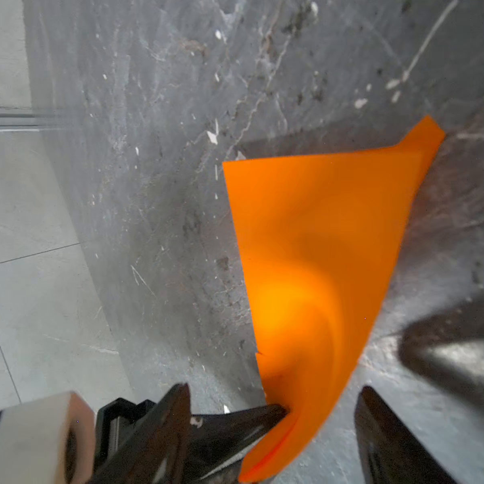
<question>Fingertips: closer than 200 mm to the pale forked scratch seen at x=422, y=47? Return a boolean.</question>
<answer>True</answer>
